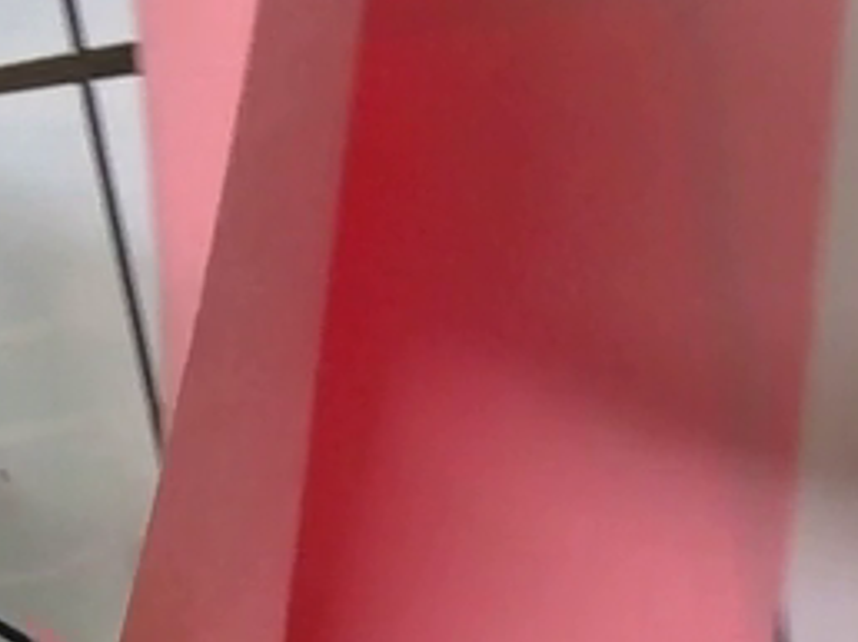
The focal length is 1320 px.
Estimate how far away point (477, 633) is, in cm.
12.2
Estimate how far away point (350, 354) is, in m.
0.124
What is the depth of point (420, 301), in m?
0.118
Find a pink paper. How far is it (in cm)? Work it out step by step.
Position in the image: (490, 171)
Opposite edges: (166, 442), (792, 504)
Size in the image = √((792 - 166)² + (504 - 442)²) = 629 px
Real size ≈ 5.6 cm
Depth = focal length · real size / size in the image = 1320 · 5.6 / 629 = 11.8 cm
